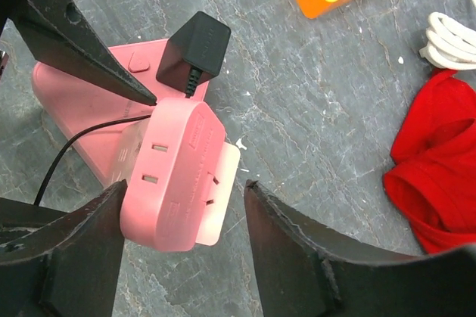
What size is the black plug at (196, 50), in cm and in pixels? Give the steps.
Actual span: about 5.2 cm
Edges: (175, 89), (214, 18)
Span in the image = sqrt((214 - 175)^2 + (89 - 18)^2) = 81 px
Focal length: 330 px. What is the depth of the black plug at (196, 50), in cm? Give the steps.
Depth = focal length * actual span / span in the image = 330 * 5.2 / 81 = 21.2 cm
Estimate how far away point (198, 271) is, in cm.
26.4
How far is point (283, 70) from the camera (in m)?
0.30
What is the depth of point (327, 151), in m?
0.30
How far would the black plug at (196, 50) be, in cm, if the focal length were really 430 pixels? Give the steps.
Depth = focal length * actual span / span in the image = 430 * 5.2 / 81 = 27.6 cm
